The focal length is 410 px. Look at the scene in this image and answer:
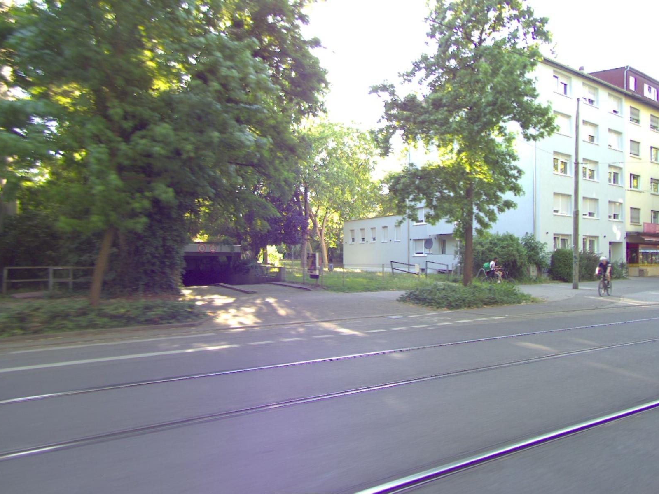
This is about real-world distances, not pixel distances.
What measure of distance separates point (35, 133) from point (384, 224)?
35919 millimetres

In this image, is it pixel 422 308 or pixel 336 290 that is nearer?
pixel 422 308

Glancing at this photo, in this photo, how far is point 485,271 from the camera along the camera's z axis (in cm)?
2237

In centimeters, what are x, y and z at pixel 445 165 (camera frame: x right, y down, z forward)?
(426, -288, 1517)

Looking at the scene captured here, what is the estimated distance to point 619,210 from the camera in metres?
34.9

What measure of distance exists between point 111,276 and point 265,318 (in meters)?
7.21

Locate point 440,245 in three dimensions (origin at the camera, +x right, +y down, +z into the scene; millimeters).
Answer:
(9626, -76, 35921)

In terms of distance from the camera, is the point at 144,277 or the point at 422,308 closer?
the point at 422,308

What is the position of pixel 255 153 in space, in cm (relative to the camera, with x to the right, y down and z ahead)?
(-188, -229, 1029)

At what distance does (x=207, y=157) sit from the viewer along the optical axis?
8.90m

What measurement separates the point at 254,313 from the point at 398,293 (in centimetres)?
715

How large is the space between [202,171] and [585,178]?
31.6 metres

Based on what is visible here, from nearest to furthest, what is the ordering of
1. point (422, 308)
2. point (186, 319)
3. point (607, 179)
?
point (186, 319)
point (422, 308)
point (607, 179)

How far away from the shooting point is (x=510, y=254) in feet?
81.3

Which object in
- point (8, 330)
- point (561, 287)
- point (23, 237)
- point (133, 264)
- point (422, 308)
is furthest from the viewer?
point (561, 287)

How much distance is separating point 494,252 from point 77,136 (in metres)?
22.1

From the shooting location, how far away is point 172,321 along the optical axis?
31.7 ft

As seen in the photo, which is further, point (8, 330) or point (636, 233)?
point (636, 233)

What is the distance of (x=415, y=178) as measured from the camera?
15.9 meters

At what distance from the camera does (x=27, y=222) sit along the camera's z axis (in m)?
15.8

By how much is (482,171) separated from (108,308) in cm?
1242

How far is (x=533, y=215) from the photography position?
93.8ft

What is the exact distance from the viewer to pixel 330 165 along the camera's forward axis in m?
39.0
